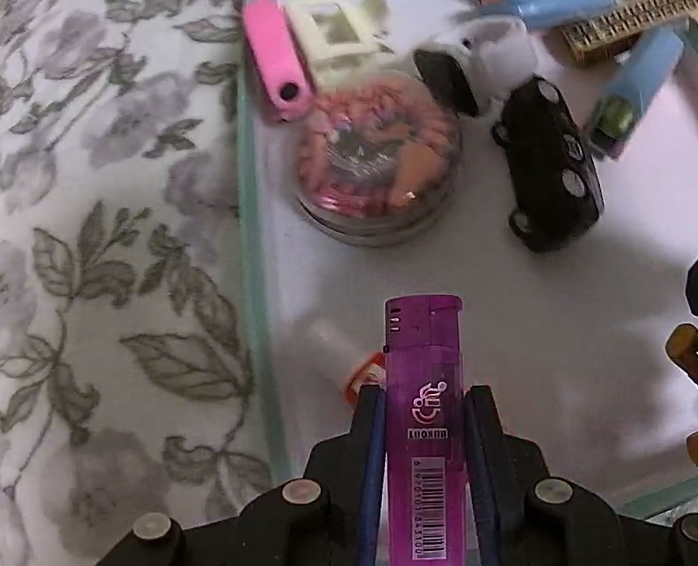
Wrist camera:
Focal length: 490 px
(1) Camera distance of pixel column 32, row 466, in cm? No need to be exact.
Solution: 19 cm, roughly.
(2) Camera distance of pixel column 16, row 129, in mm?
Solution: Maybe 269 mm.
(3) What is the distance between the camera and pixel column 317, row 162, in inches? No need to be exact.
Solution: Somewhere near 7 in.
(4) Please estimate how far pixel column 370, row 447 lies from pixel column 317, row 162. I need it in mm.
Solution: Estimated: 124 mm.
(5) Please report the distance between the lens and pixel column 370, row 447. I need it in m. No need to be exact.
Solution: About 0.09 m from the camera.
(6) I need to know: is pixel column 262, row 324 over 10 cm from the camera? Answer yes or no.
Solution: Yes.
